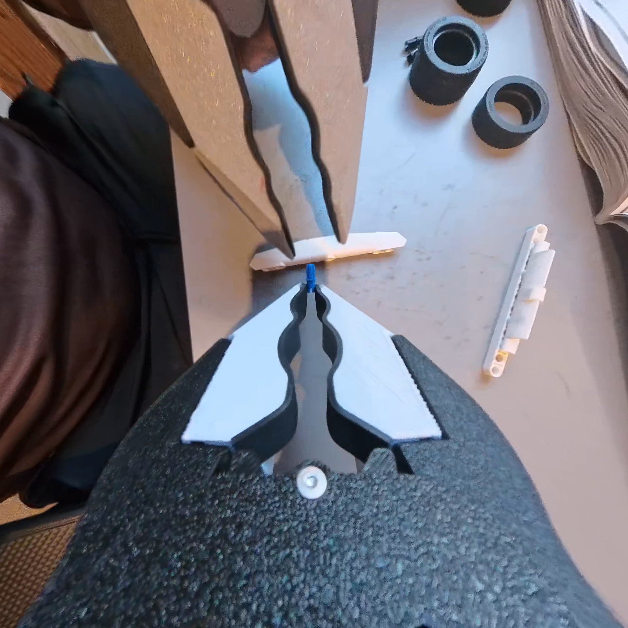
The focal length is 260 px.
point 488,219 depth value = 0.178 m
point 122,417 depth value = 0.234 m
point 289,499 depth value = 0.049 m
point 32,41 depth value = 0.524 m
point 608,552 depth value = 0.155 m
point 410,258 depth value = 0.175 m
